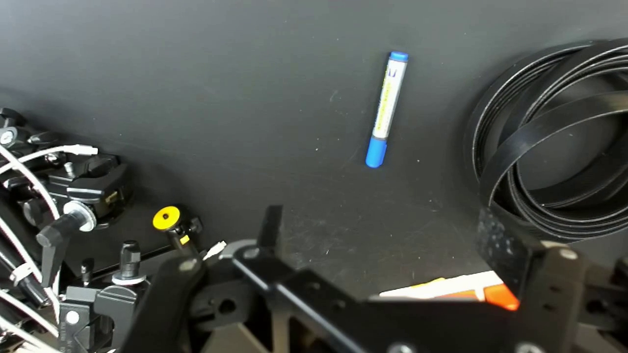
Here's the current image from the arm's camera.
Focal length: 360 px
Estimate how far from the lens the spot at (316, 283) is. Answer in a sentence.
The spot at (316, 283) lies at roughly 9.4 centimeters from the camera.

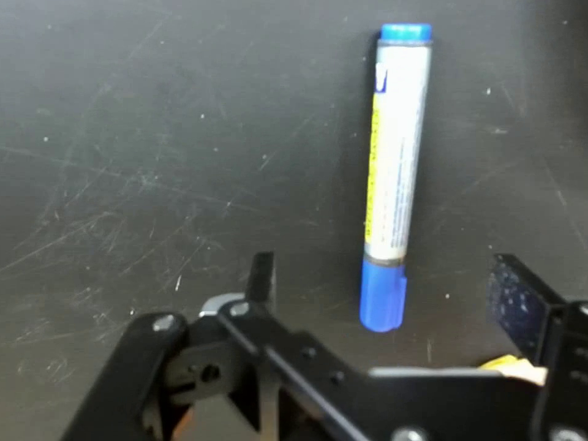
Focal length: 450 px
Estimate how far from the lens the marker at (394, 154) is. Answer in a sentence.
The marker at (394, 154) lies at roughly 16.7 centimeters from the camera.

